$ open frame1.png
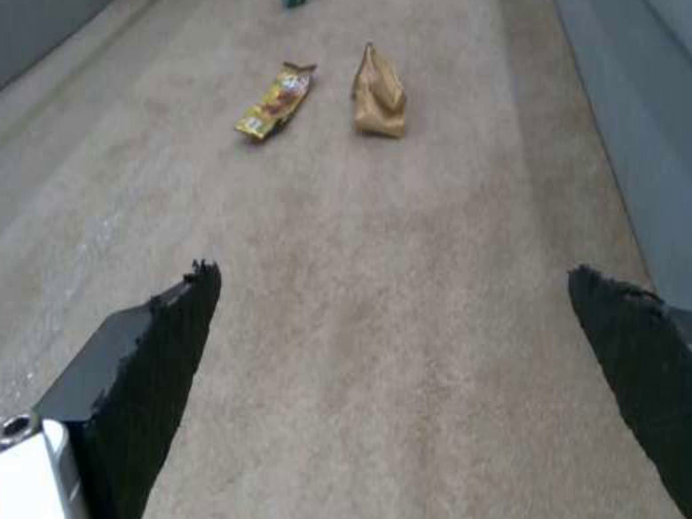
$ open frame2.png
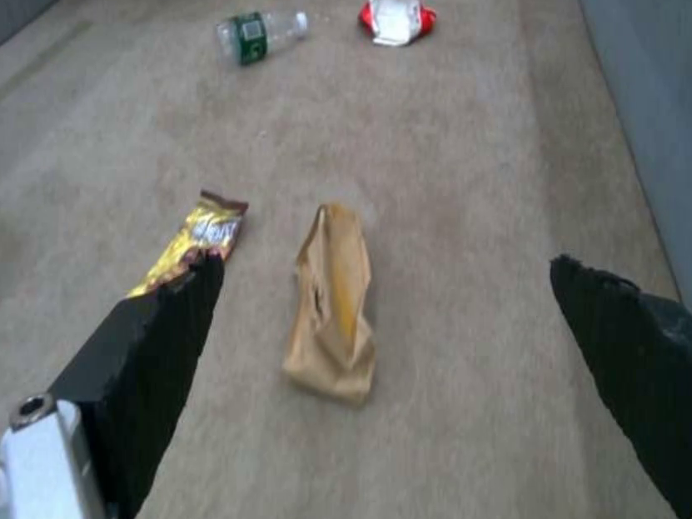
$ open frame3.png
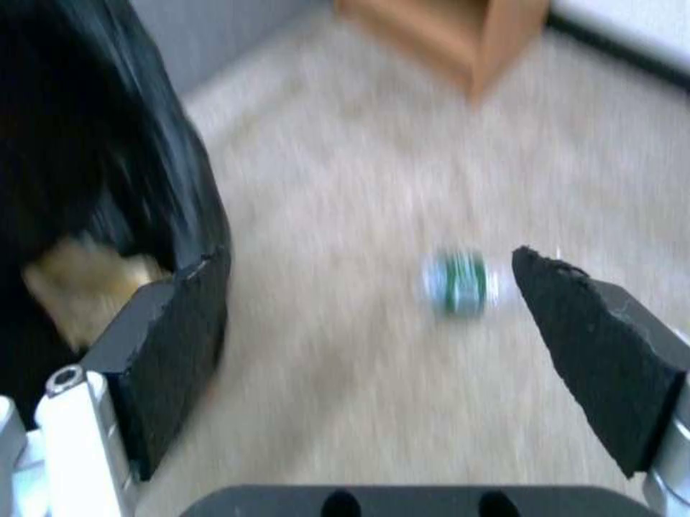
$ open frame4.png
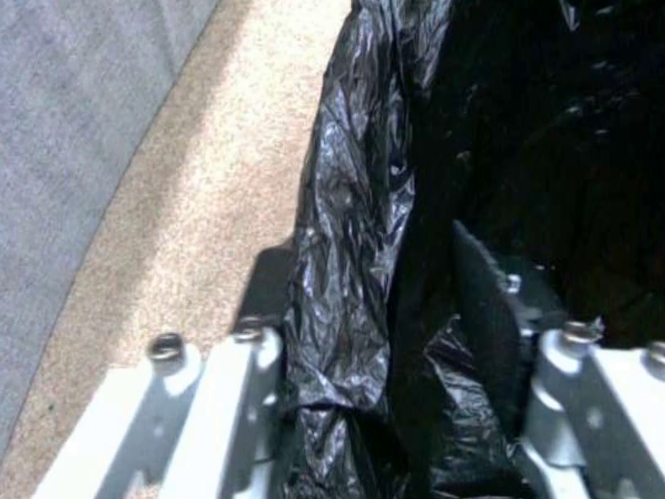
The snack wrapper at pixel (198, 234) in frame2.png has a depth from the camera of 50.5 cm.
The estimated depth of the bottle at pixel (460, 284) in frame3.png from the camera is 45.2 cm.
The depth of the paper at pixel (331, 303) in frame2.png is 36.9 cm.
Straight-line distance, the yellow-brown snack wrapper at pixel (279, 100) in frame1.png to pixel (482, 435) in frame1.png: 59.8 cm.
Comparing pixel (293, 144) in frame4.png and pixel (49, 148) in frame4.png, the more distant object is pixel (293, 144) in frame4.png.
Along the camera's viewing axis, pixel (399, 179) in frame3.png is 61.9 cm out.
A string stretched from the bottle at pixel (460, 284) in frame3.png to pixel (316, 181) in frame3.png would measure 28.7 cm.
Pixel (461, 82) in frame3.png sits 72.3 cm from the camera.
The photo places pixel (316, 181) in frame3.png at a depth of 61.5 cm.
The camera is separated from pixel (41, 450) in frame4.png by 33.9 cm.
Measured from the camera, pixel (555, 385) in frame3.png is 44.8 cm away.
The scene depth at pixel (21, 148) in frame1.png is 84.3 cm.
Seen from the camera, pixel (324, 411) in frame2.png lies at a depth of 37.2 cm.
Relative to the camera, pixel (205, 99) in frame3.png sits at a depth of 72.3 cm.
